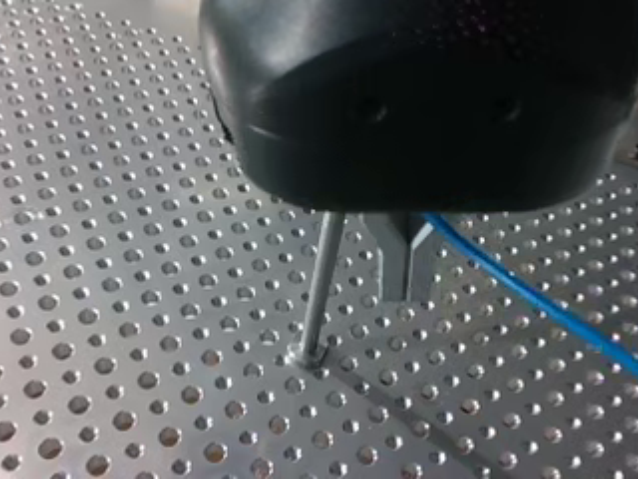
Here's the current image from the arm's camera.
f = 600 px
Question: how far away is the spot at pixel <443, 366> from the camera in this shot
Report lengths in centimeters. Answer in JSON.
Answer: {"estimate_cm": 29.3}

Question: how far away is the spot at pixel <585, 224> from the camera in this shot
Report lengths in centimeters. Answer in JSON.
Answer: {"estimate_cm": 37.5}

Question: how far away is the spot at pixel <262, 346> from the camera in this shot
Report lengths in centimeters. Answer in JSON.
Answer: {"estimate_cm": 28.9}

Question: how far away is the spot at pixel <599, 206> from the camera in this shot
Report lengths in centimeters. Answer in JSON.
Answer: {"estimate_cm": 38.7}

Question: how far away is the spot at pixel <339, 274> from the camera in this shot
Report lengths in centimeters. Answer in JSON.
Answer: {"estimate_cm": 32.4}

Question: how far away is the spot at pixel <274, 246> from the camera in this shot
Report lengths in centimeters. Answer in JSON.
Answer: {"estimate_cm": 33.1}

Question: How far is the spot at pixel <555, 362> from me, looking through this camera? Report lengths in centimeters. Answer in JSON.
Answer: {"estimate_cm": 30.5}

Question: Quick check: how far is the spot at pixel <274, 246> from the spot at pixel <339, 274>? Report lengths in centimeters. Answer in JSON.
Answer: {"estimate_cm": 3.9}

